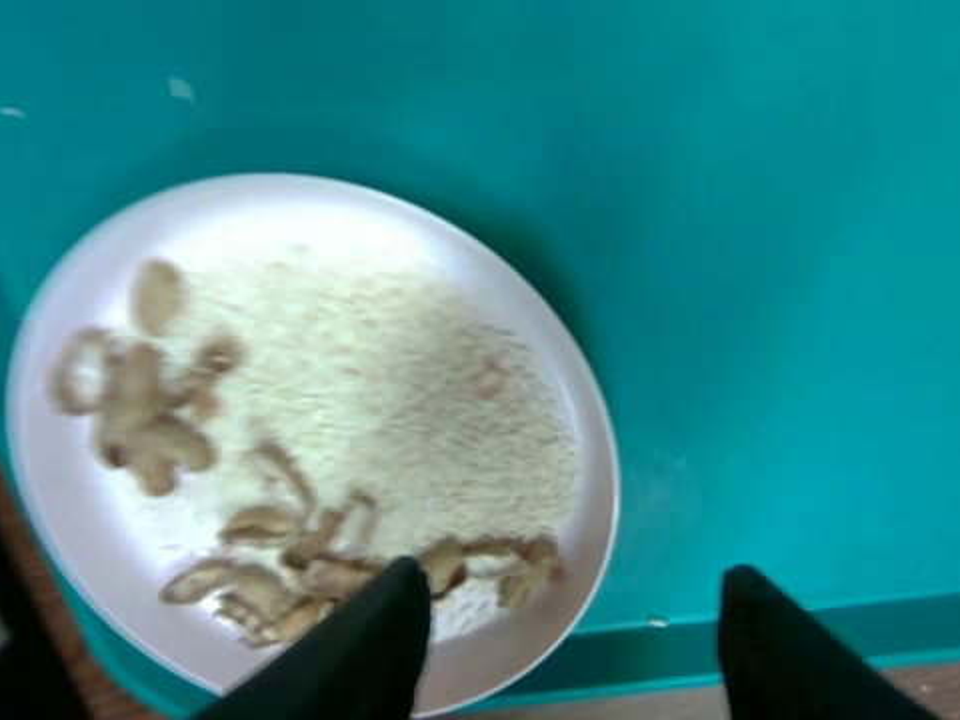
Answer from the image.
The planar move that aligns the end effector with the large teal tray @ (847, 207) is eight centimetres to the right and three centimetres up.
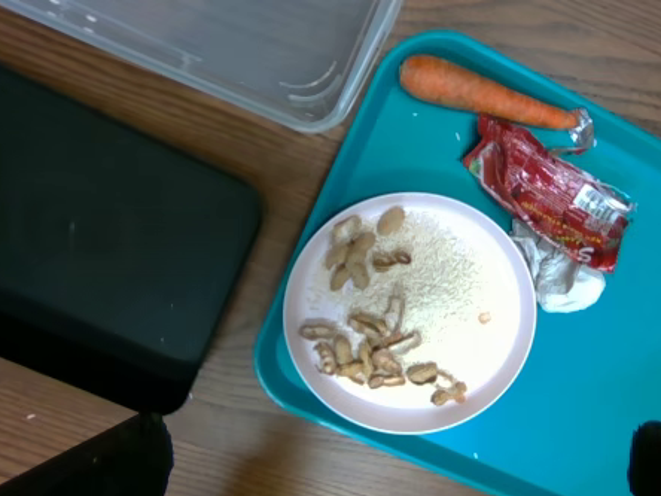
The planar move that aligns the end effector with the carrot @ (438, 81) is two centimetres to the right and four centimetres up.
